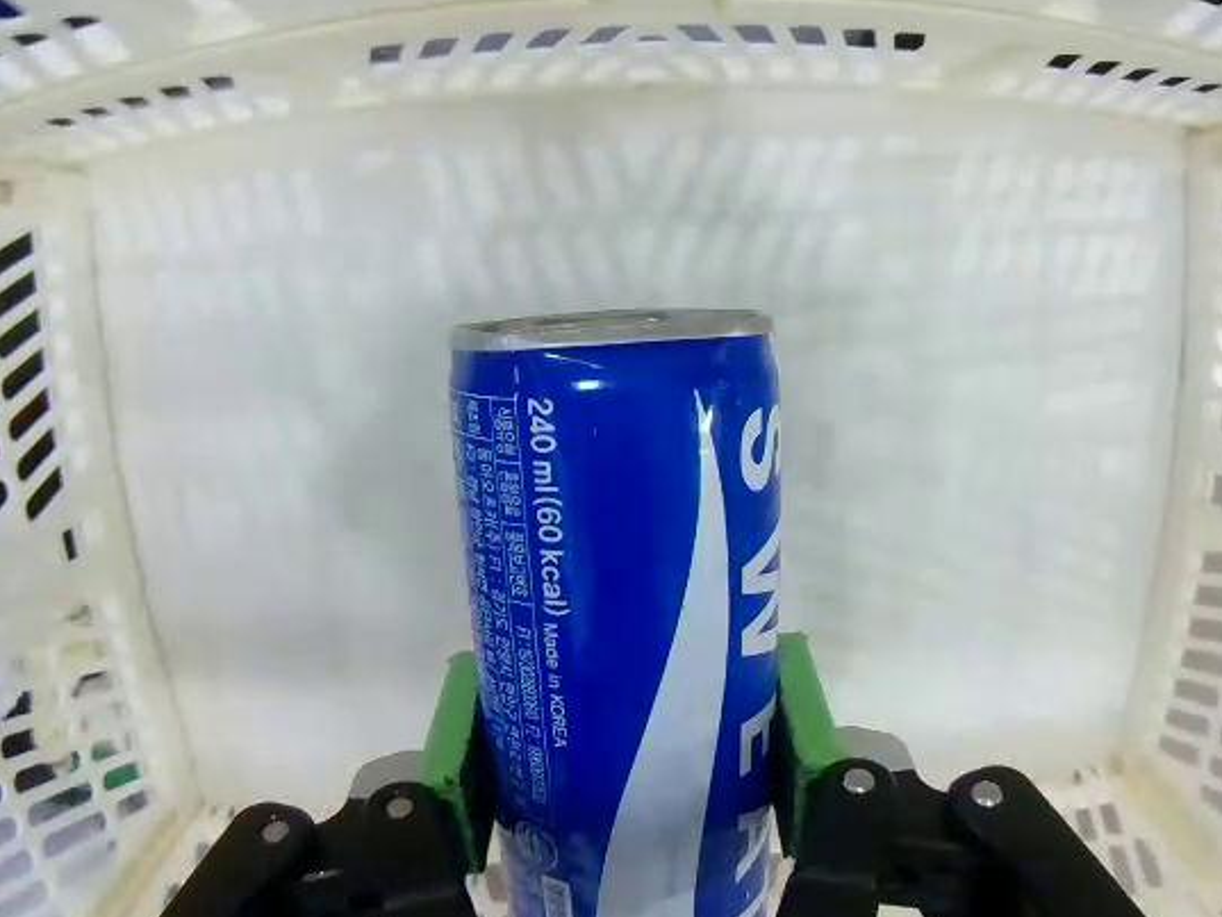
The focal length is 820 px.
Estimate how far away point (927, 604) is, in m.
0.25
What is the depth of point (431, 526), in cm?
24.6
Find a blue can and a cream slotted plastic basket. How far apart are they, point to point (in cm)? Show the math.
Blue can: pixel (617, 460), depth ≈ 10.5 cm
Cream slotted plastic basket: pixel (194, 169), depth ≈ 21.9 cm
Difference in the image plane ≈ 15.3 cm
Depth difference = 21.9 - 10.5 = 11.4 cm
Straight-line distance = √(difference in the image plane² + depth difference²) = √(15.3² + 11.4²) = 19.1 cm
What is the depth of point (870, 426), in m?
0.23
